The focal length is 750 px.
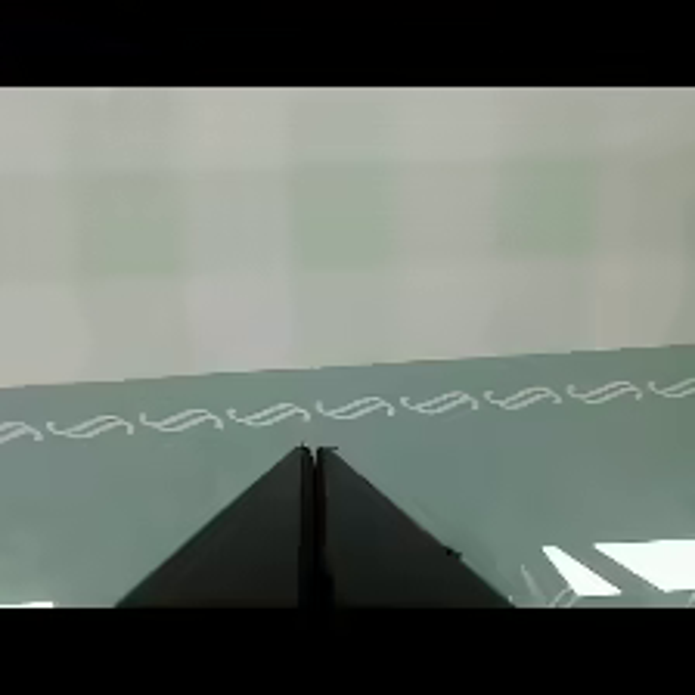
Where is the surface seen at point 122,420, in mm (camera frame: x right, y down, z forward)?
(-81, 24, 299)

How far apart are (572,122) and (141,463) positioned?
0.707 feet

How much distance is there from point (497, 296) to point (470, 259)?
2.0 cm

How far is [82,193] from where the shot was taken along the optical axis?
0.269 metres

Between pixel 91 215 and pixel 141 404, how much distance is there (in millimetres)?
76

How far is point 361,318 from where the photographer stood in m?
0.296

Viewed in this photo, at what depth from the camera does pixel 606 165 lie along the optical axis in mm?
287

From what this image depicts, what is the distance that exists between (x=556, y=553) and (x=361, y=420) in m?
0.113

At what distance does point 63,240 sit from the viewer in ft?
0.900

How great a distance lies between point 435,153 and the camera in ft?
0.916

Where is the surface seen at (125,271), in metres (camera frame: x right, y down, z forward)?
(-0.075, -0.033, 0.281)

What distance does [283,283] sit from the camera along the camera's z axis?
0.947ft

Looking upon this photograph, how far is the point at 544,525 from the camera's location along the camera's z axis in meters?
0.332

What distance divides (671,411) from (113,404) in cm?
23.6

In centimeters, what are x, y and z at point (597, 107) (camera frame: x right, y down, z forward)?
(10.3, -9.5, 28.0)

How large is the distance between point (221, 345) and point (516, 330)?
0.392ft

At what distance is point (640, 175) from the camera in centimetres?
29.0

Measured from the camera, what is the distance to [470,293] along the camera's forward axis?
29.7 cm
